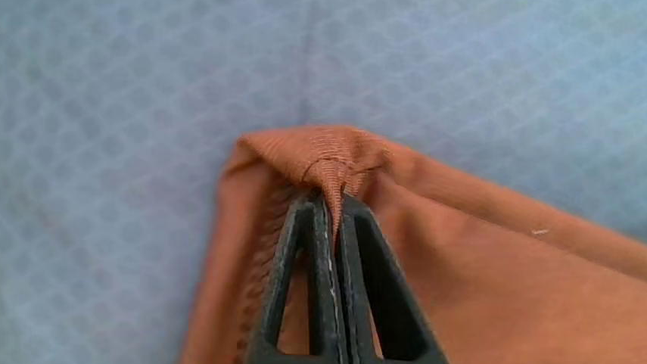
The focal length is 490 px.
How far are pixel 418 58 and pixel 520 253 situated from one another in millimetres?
66

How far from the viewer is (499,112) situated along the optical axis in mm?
156

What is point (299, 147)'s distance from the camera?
5.02 inches

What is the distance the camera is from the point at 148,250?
134 millimetres

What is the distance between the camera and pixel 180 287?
0.14 meters

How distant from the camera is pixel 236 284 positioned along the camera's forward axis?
127 mm

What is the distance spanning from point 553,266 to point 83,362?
133mm

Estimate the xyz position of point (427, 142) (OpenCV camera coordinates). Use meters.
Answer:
(0.031, -0.012, 0.154)

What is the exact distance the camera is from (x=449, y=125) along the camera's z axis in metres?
0.15

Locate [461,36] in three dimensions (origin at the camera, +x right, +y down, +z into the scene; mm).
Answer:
(42, -44, 158)

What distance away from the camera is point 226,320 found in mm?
126

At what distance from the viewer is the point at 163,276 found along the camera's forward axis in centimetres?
13.4

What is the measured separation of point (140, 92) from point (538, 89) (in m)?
0.12

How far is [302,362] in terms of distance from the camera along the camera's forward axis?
0.08 meters

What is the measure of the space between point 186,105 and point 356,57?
2.13 inches

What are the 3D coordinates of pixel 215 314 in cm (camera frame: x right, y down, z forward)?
(-2.9, 3.5, 12.6)

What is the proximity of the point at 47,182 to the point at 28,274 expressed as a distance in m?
0.03

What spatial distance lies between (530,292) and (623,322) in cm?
2.8
